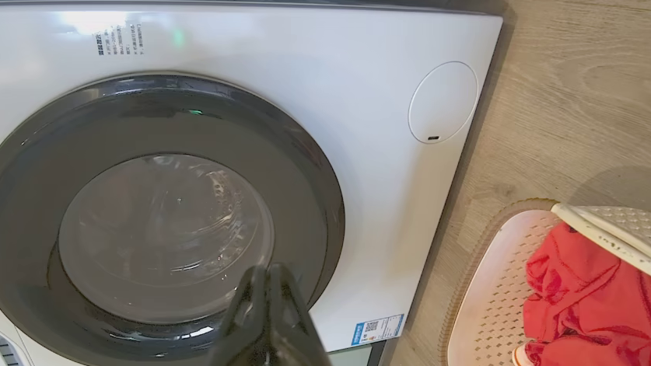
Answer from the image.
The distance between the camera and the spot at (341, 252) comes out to 600mm.
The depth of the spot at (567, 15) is 521mm.
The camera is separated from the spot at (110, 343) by 525mm.
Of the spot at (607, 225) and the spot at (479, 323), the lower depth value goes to the spot at (607, 225).
